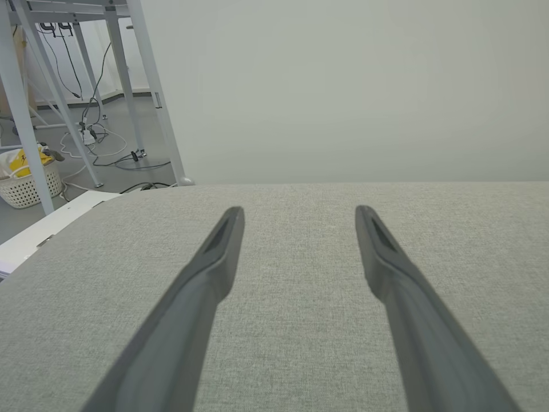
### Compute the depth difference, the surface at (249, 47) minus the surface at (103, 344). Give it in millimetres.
303 millimeters

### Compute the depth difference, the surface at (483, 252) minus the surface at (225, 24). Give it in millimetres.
-253 millimeters

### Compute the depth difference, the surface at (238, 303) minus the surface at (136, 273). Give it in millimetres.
-45 millimeters

